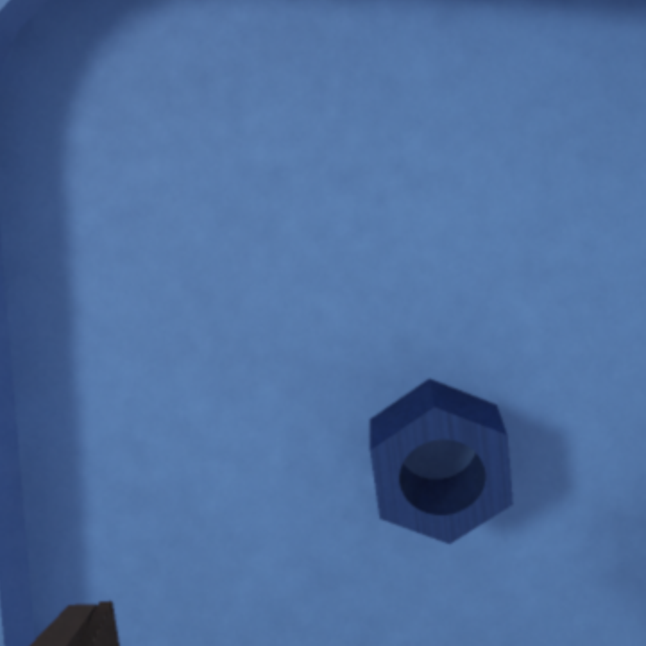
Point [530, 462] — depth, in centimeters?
about 20.7 cm
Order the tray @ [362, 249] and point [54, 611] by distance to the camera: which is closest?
the tray @ [362, 249]
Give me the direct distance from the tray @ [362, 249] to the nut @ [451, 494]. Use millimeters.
about 65 mm
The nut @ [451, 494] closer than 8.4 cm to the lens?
no
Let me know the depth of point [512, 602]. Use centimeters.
about 22.2 cm
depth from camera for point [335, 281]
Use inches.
about 7.6 in
